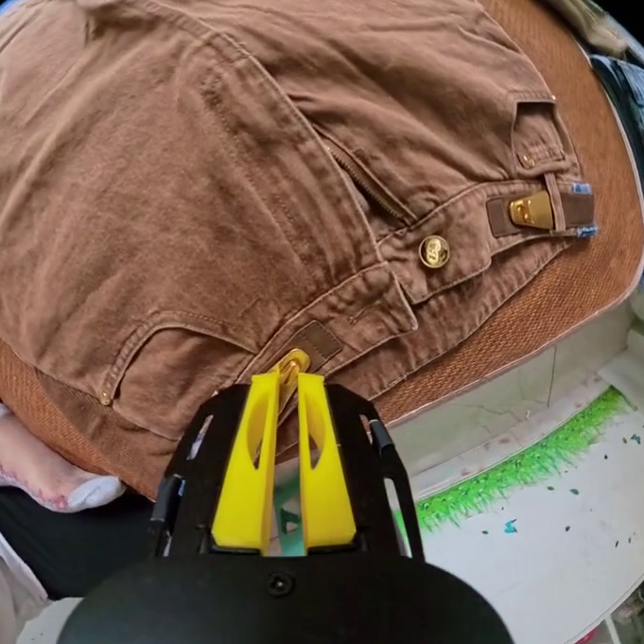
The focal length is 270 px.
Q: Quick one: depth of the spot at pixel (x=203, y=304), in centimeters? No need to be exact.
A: 22 cm.
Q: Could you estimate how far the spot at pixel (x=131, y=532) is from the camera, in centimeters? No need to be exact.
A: Close to 27 cm.
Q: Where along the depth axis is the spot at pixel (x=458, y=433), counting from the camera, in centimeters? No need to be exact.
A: About 125 cm.
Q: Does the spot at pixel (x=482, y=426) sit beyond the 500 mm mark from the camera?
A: yes
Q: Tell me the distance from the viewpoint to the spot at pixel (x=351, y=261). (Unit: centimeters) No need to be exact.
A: Roughly 22 cm from the viewpoint.
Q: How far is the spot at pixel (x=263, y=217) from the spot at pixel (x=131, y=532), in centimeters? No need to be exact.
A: Estimated: 50 cm.
